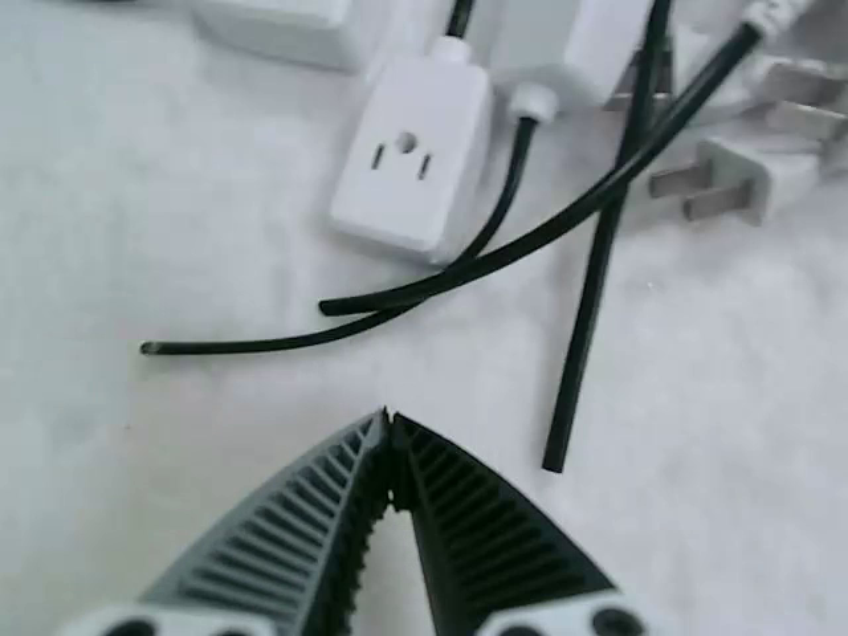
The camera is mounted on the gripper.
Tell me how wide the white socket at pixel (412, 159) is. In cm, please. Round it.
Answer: roughly 3 cm
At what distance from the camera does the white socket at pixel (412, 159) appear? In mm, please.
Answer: roughly 125 mm
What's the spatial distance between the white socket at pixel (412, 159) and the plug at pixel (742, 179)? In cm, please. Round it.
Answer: roughly 6 cm
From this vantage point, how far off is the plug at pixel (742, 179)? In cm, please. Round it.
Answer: roughly 12 cm
